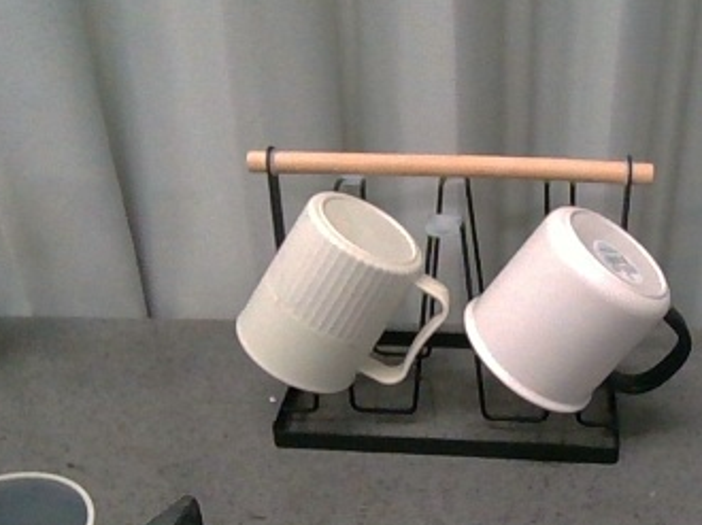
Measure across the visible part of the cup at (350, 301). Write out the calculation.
True size ≈ 11.6 cm
Edge pixels: (298, 388), (399, 223)
Size in the image = √((399 − 298)² + (388 − 223)²) = 193 px
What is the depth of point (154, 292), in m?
0.716
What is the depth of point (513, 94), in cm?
64.9
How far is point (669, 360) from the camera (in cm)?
51.2
